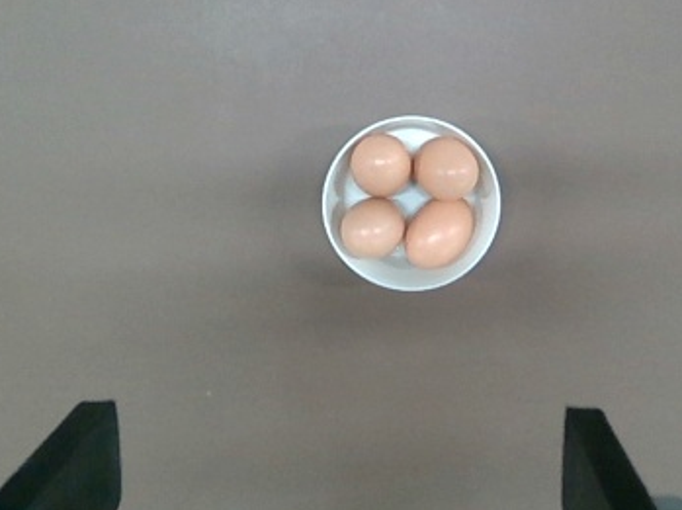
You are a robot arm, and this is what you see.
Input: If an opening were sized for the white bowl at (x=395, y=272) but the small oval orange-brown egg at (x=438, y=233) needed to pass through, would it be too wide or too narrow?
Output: too wide
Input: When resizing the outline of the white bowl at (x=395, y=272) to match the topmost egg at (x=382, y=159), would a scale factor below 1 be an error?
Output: no
